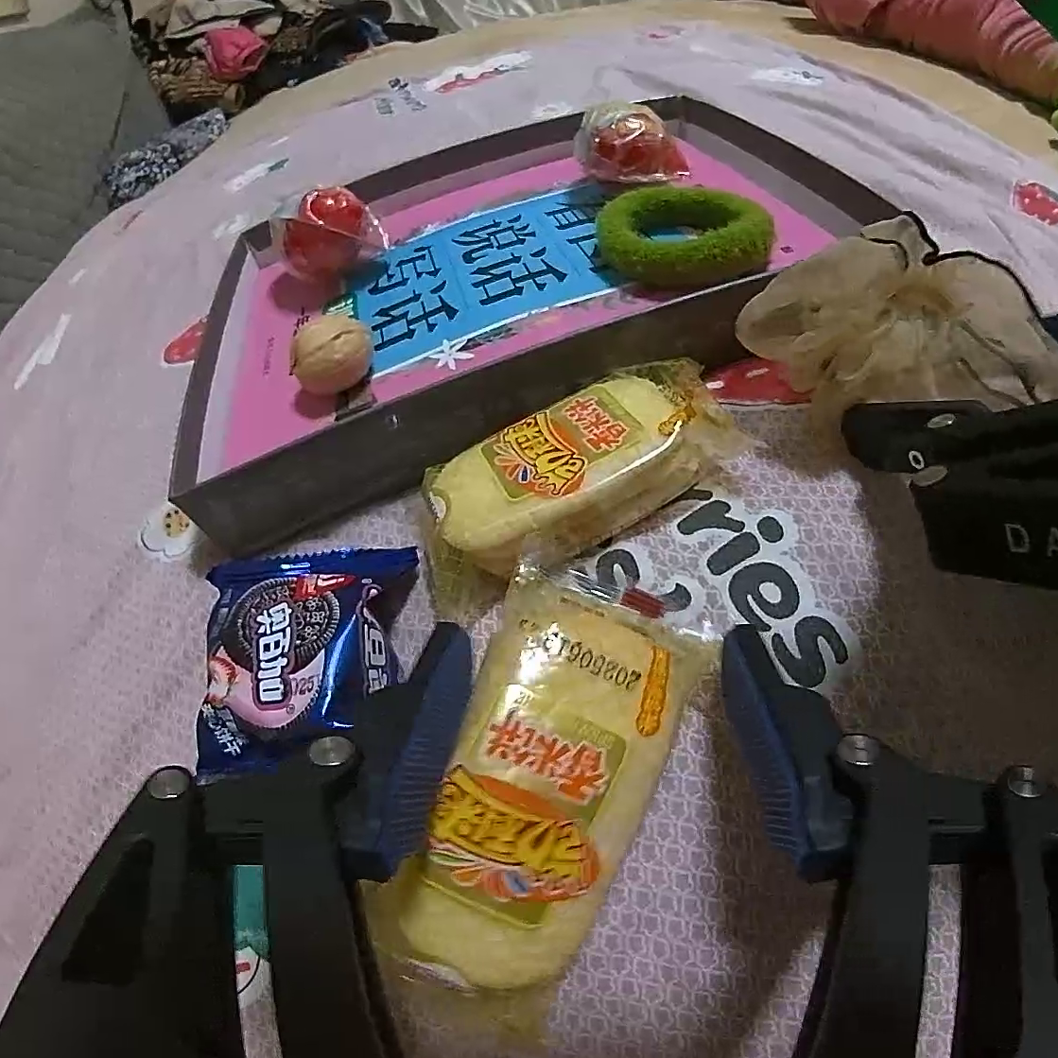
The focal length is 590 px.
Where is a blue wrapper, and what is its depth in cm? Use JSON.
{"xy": [298, 646], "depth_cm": 12.7}
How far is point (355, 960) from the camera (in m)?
0.040
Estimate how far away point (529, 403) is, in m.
0.181
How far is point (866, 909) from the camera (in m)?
0.046
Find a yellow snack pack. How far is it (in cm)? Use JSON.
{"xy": [602, 458], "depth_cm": 15.3}
